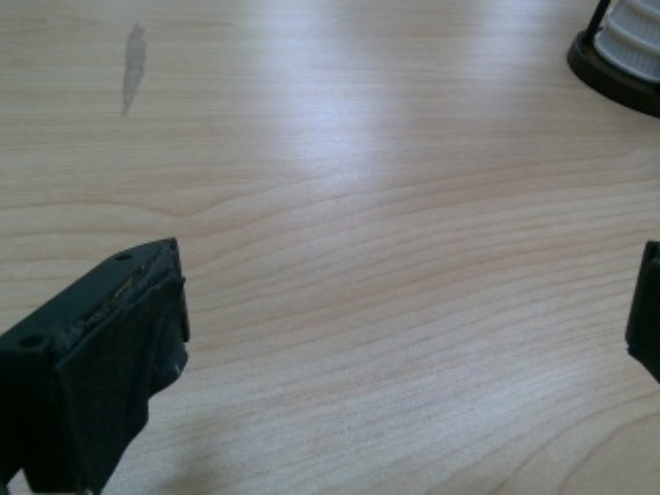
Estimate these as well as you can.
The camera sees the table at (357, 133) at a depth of 20.7 centimetres.
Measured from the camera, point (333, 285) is 14.7 centimetres away.
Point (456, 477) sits 10.9 centimetres from the camera.
